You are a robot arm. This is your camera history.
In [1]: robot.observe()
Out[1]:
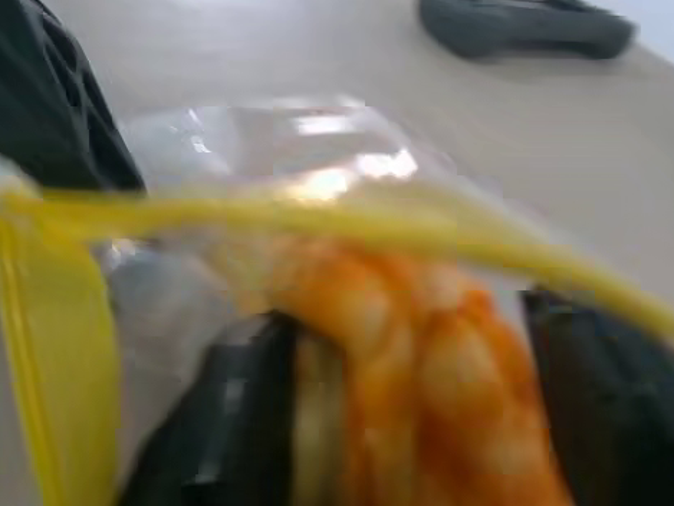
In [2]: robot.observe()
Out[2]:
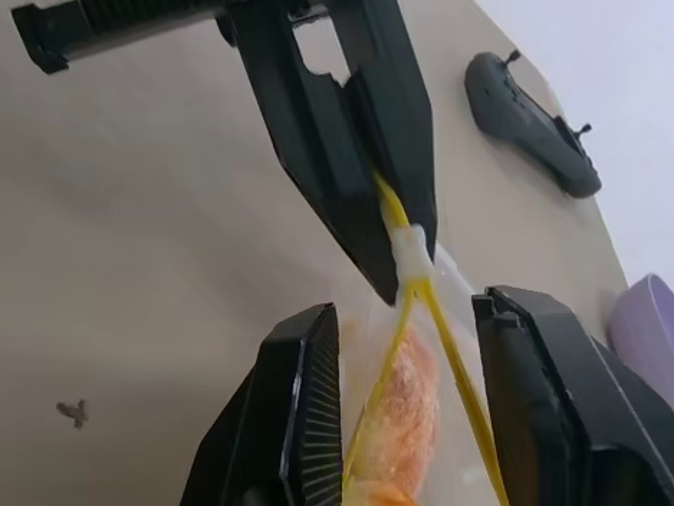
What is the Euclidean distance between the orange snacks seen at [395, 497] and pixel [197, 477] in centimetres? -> 8.1
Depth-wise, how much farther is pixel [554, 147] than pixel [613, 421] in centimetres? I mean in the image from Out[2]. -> 42.5
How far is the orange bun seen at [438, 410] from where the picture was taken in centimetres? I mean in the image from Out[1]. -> 9.0
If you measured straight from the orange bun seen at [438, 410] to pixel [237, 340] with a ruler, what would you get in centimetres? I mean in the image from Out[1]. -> 3.4
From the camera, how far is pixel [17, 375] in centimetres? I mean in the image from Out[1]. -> 7.3
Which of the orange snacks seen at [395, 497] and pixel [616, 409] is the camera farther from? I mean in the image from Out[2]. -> orange snacks seen at [395, 497]
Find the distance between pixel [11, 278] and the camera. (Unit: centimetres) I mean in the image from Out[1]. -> 7.4
